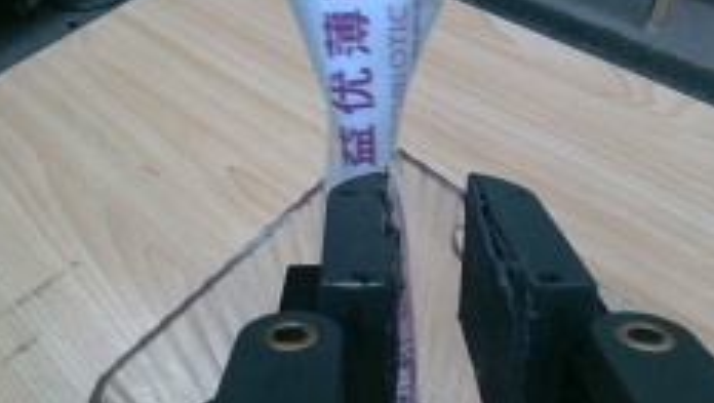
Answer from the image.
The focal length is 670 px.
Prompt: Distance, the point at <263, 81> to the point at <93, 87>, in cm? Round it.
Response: around 9cm

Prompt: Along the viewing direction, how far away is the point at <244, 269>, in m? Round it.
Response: around 0.15m

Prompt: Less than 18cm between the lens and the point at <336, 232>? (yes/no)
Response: yes

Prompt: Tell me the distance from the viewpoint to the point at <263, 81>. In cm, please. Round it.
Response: around 37cm

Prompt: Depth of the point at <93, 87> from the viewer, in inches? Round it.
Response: around 15in

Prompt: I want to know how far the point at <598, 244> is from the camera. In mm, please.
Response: around 284mm

